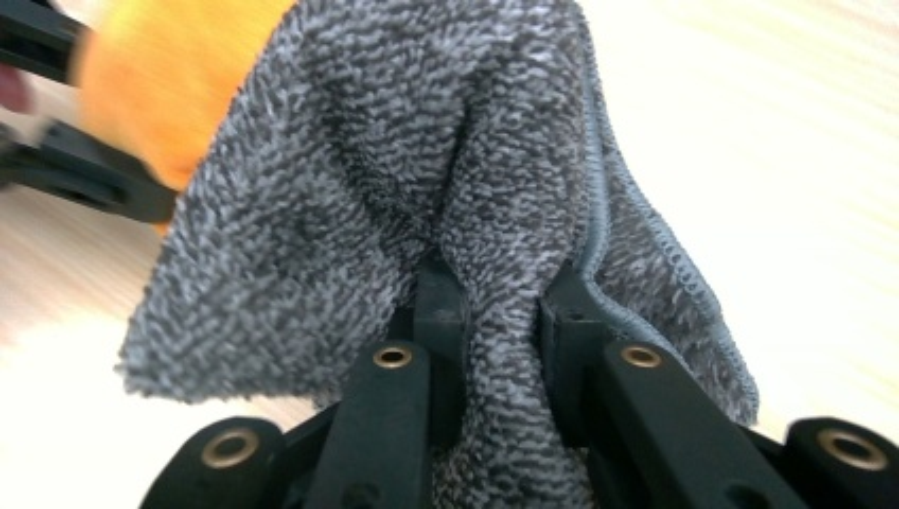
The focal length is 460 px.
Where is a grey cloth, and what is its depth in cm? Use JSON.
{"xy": [414, 138], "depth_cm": 8.7}
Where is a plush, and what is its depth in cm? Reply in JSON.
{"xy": [166, 54], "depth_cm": 12.6}
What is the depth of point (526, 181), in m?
0.086
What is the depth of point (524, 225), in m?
0.087
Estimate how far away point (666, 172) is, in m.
0.215
